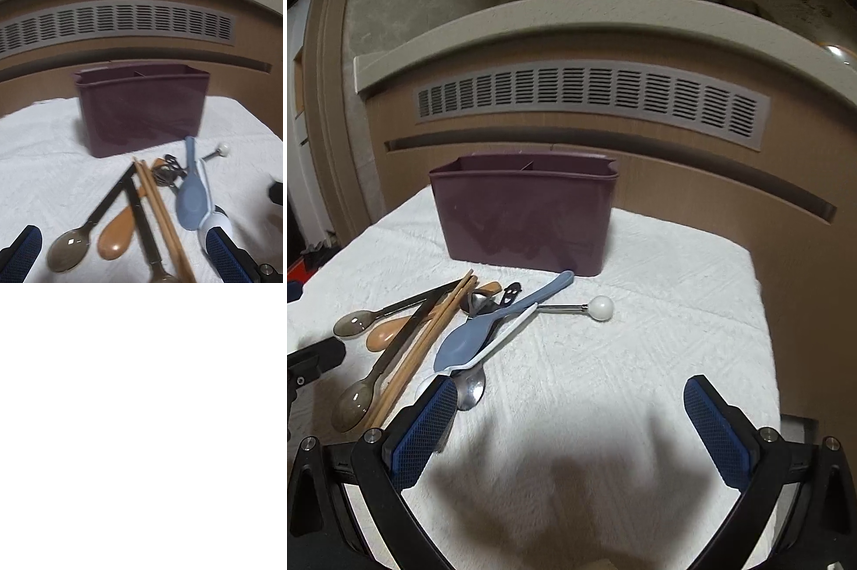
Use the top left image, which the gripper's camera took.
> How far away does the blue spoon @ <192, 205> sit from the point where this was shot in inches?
Approximately 7.2 inches.
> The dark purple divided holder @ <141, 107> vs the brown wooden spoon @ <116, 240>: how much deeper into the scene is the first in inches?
Approximately 3.2 inches.
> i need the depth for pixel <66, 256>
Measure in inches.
Approximately 5.4 inches.
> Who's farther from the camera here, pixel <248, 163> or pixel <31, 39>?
Pixel <31, 39>.
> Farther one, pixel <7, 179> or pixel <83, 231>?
Pixel <7, 179>.
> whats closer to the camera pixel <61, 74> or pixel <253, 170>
Pixel <253, 170>.
